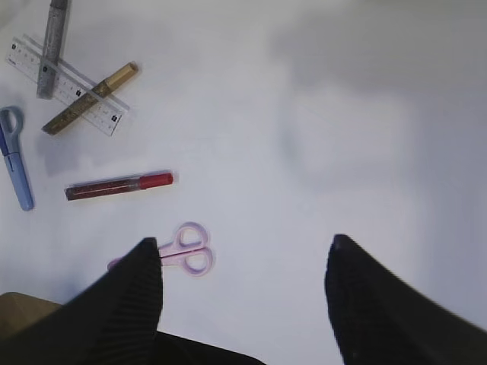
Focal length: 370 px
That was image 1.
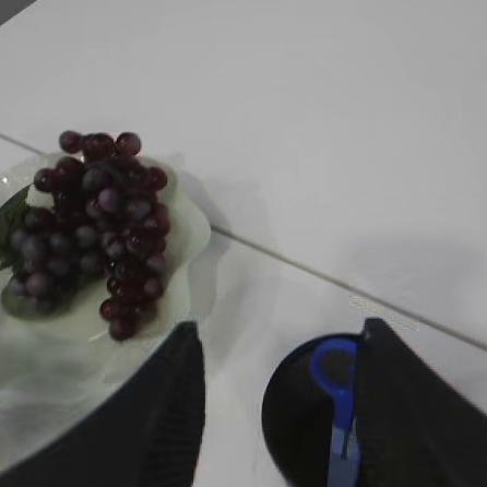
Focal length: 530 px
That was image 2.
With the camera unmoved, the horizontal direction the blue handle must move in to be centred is left.
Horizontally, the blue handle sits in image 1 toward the left.
